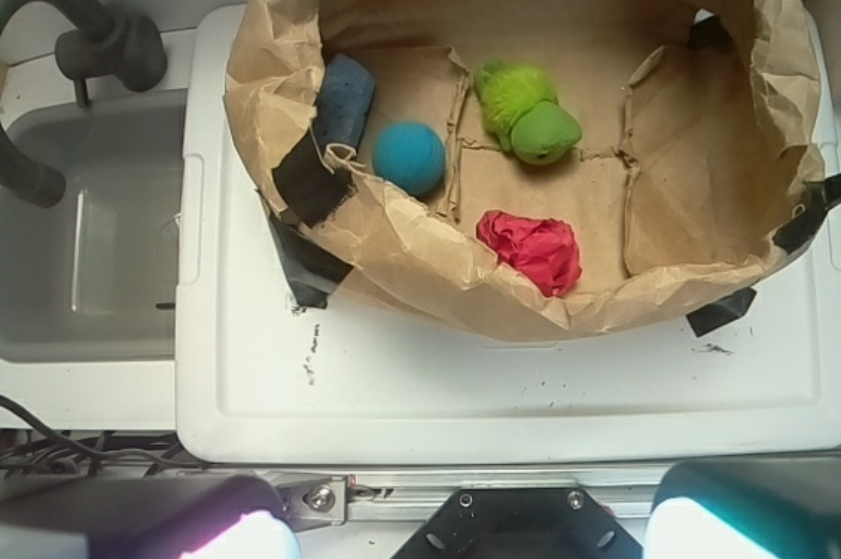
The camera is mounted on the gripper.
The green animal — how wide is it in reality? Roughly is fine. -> About 43 mm
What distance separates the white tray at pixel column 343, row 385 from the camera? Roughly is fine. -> About 287 mm
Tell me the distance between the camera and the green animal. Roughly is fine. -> About 272 mm
